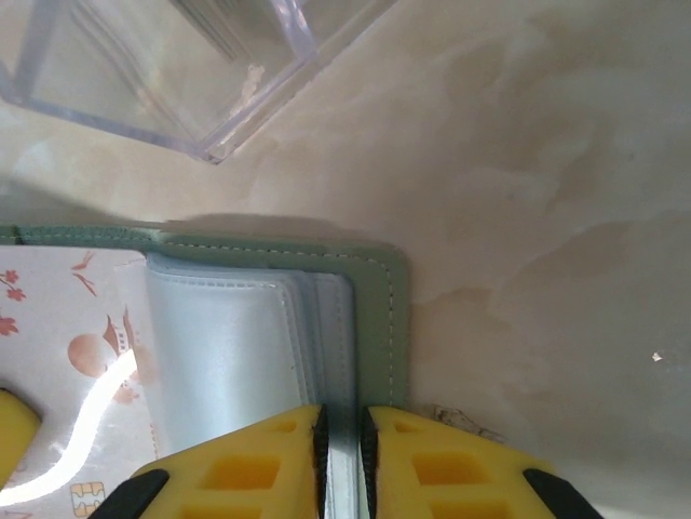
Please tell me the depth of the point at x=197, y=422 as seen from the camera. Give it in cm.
10.3 cm
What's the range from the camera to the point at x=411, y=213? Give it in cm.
7.8 cm
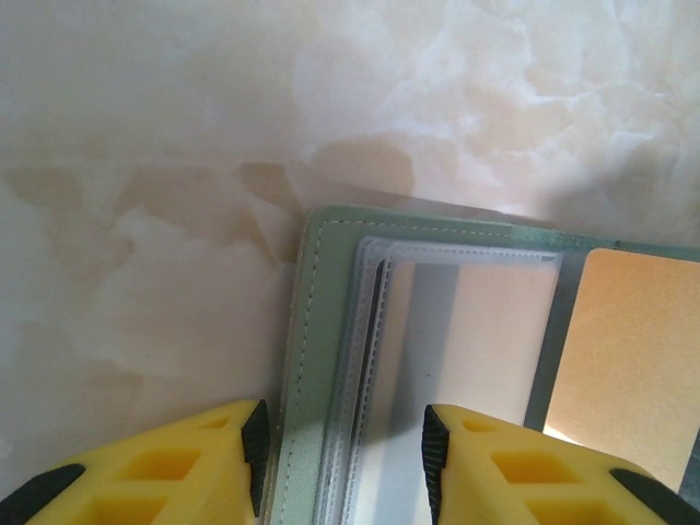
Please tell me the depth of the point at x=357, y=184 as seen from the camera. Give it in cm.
9.3 cm
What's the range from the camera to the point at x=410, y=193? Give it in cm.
10.0 cm
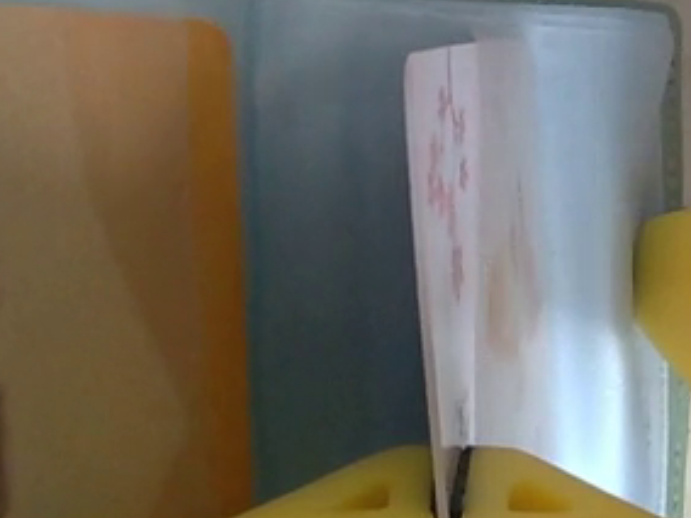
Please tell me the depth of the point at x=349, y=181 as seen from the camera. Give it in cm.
11.2 cm
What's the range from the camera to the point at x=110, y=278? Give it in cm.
9.5 cm
